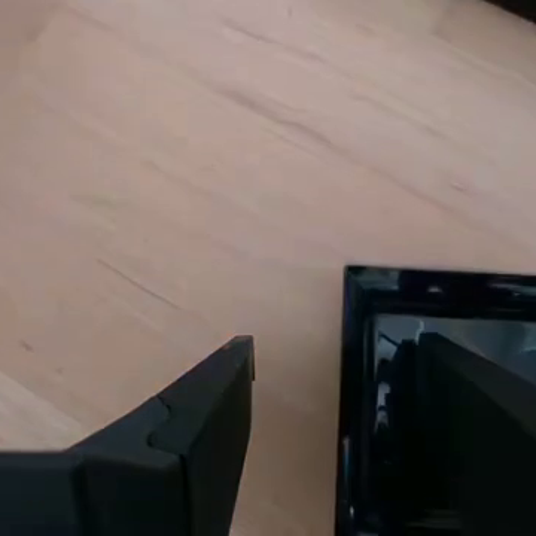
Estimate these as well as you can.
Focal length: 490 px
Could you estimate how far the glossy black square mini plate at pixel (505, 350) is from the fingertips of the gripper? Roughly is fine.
37 mm.

